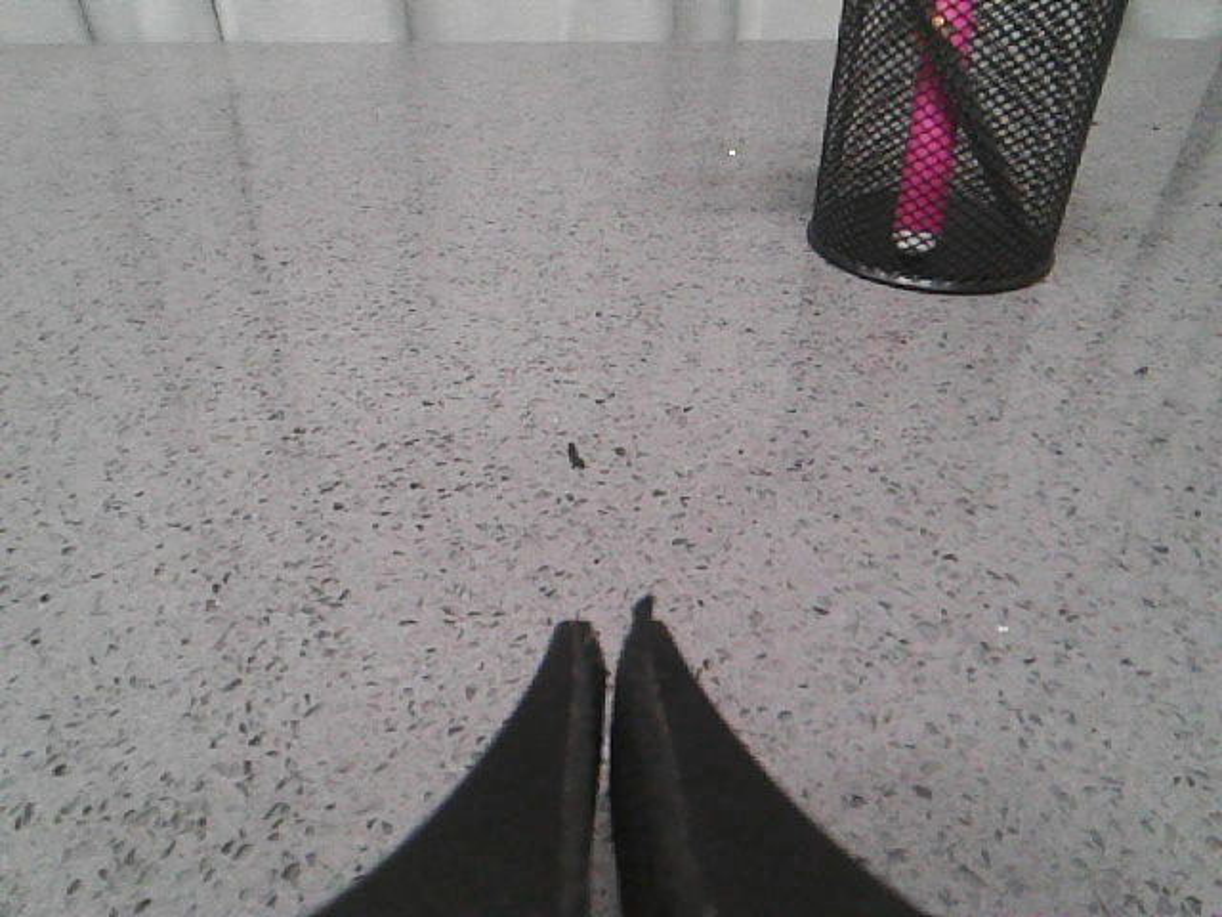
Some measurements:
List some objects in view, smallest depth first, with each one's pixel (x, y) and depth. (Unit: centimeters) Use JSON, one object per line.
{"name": "black mesh pen holder", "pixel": [957, 130], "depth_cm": 26.9}
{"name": "pink pen", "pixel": [930, 146], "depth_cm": 27.4}

